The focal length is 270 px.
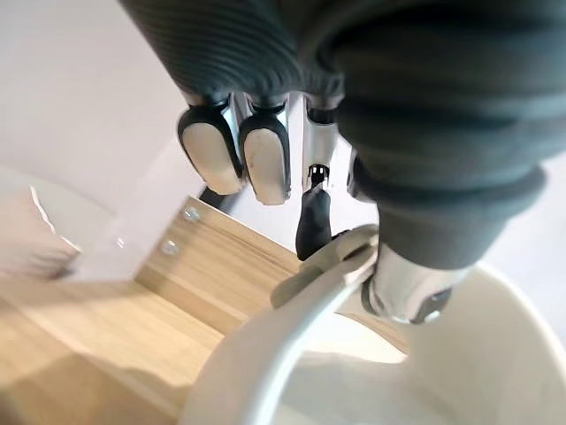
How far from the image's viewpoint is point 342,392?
0.463 ft

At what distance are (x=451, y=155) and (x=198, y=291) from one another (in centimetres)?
14.0

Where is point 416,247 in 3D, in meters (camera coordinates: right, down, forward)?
(0.030, 0.007, 0.064)

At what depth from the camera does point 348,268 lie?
87 millimetres

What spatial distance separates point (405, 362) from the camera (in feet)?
0.50

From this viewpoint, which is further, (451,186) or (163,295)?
(163,295)

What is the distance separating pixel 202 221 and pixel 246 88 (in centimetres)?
10.3

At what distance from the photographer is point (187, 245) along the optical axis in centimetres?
15.8

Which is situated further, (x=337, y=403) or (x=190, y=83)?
(x=337, y=403)

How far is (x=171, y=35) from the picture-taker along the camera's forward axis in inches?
2.31

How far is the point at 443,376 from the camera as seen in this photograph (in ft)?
0.48

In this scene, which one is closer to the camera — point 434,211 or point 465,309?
point 434,211

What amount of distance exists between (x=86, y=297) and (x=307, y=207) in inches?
3.96

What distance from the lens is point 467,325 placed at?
13.3 cm

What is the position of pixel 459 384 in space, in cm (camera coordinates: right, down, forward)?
(9.0, 8.7, 14.2)

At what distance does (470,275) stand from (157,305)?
0.503 feet

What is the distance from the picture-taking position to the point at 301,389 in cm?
13.5

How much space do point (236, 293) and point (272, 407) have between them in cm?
8.8

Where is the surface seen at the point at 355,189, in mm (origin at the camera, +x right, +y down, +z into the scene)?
(16, -8, 66)

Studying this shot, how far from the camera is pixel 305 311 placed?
81 mm

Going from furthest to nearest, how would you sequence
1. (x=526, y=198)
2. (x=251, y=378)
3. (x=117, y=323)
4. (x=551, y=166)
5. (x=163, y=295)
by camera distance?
(x=551, y=166) > (x=163, y=295) > (x=117, y=323) > (x=251, y=378) > (x=526, y=198)

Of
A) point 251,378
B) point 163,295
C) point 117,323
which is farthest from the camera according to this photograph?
point 163,295

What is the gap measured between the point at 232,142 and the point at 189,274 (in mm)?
91
